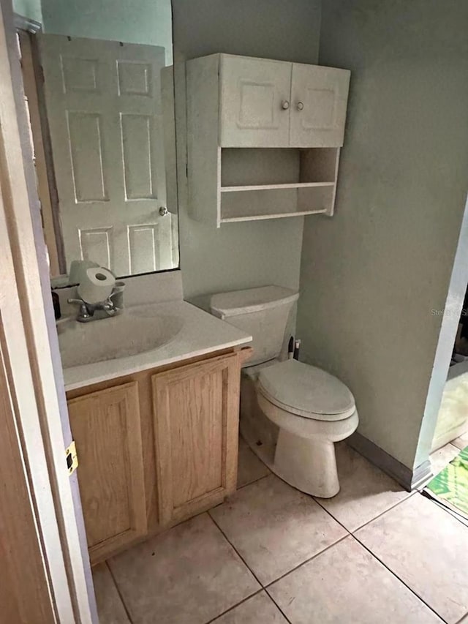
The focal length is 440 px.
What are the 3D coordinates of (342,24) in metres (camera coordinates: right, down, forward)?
(0.47, -1.24, 1.90)

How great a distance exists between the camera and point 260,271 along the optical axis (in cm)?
225

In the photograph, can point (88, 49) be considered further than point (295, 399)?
No

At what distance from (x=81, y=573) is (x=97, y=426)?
1.67ft

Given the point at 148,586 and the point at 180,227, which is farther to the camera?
the point at 180,227

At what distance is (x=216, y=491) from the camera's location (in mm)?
1819

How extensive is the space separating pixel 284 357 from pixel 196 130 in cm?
117

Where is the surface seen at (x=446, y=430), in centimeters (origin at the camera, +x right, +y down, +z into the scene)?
(107, 60, 222)

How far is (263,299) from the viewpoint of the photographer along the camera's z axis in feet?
6.85

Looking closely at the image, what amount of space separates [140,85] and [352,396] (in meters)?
1.53

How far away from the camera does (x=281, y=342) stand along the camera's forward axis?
221 cm

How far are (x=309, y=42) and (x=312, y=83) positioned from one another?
381 mm

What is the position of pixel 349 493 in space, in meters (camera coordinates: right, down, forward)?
(0.52, 0.81, 1.98)

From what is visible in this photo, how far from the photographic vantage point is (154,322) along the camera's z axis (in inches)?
69.3

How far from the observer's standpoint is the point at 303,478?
1966 millimetres

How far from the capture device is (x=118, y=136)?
167 centimetres

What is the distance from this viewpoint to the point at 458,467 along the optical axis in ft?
6.97

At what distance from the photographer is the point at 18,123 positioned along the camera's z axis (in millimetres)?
621

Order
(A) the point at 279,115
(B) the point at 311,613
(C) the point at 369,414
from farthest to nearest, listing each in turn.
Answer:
(C) the point at 369,414
(A) the point at 279,115
(B) the point at 311,613

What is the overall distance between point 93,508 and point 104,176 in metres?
1.19

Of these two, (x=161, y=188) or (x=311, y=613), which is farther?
(x=161, y=188)

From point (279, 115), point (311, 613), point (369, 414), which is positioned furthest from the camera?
point (369, 414)

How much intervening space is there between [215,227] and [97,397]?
822 mm
